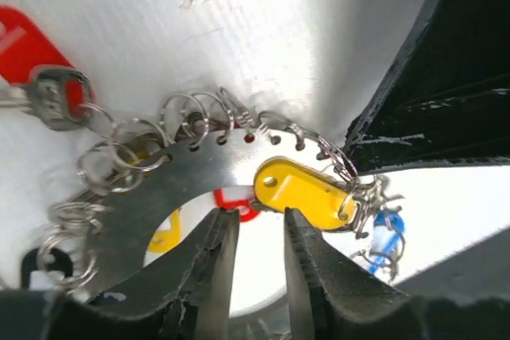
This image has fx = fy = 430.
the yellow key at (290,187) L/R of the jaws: right
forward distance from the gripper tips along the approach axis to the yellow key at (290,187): 3 cm
